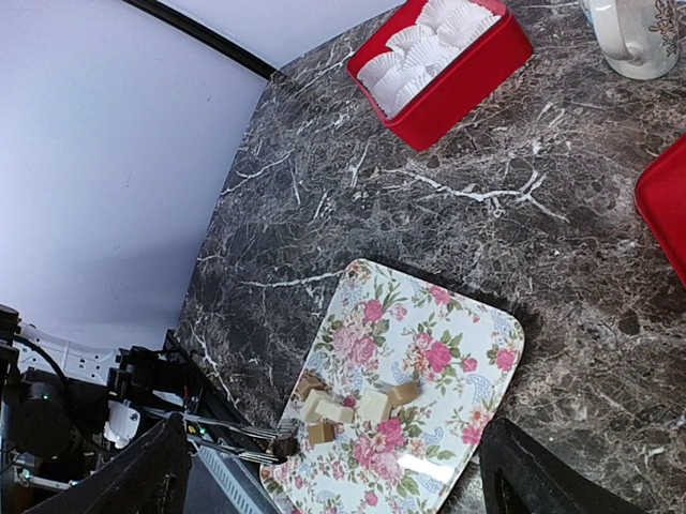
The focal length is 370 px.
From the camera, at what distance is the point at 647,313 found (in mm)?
179

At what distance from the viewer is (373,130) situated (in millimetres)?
465

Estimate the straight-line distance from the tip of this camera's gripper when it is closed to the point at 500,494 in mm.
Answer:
49

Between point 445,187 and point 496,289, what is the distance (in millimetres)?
121

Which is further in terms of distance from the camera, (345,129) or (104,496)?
(345,129)

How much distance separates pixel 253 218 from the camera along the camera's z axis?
64.5cm

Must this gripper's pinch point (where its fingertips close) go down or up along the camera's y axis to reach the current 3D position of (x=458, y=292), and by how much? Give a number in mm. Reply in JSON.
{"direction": "up", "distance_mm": 22}

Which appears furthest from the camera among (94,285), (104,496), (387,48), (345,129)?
(94,285)

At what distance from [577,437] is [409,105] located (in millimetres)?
319

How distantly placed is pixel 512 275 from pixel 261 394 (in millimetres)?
353

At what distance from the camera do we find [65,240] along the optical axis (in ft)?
2.162

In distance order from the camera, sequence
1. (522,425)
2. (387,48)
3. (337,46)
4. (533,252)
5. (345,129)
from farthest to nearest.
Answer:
(337,46), (345,129), (387,48), (533,252), (522,425)

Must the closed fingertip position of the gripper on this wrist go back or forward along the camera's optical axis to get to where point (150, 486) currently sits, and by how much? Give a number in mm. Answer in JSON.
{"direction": "back", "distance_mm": 24}

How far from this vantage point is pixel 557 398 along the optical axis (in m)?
0.209

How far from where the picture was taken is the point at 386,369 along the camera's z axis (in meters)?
0.326

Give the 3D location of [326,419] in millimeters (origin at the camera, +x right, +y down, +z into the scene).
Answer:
(-7, 168, 358)

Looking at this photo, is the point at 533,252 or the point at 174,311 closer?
the point at 533,252

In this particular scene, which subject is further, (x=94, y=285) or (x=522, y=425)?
(x=94, y=285)

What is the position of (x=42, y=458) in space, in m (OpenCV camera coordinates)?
(-0.254, 0.176, 0.217)

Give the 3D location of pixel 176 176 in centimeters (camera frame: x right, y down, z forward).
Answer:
(-37.2, -19.4, 80.4)

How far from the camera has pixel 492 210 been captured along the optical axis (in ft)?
0.979

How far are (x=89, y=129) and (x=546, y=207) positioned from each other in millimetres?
860

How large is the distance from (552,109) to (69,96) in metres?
0.893

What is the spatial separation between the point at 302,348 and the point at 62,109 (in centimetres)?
73.9

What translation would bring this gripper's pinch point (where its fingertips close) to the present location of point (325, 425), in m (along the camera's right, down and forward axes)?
(-0.008, 0.114, 0.245)

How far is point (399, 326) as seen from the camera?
333 millimetres

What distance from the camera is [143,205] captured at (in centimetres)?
76.2
